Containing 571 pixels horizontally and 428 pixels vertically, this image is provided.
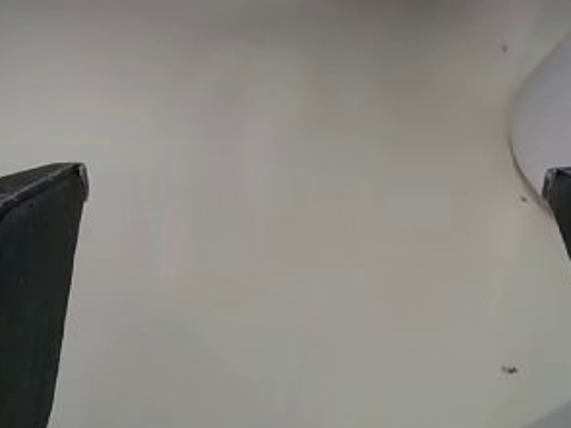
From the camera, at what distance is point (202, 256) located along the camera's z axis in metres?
0.24

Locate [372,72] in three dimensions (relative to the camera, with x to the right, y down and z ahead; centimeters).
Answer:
(3.4, -5.5, 29.5)

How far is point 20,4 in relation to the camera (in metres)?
0.27

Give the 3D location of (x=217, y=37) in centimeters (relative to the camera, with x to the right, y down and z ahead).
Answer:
(-2.6, -6.7, 28.4)

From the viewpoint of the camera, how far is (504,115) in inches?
11.86

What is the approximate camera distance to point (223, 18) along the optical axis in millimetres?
289

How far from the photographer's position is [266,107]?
10.77 inches

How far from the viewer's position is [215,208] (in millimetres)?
248

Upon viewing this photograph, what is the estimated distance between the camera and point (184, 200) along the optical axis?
0.25 meters

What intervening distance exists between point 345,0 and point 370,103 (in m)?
0.05

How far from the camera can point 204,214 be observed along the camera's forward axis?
0.25 meters

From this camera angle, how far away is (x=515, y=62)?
0.32 metres

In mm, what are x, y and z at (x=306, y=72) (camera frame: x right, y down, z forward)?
(8, -54, 286)
